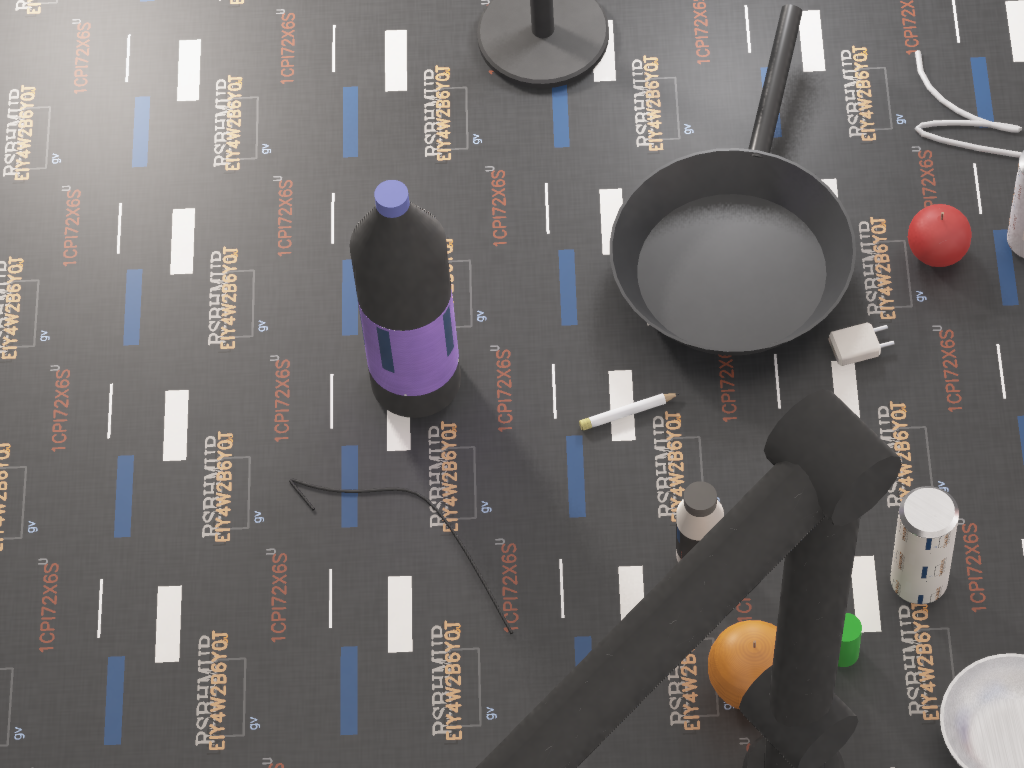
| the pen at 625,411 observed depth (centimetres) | 295 |
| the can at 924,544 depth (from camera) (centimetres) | 273 |
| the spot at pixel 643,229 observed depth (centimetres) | 305 |
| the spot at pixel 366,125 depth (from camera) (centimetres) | 315 |
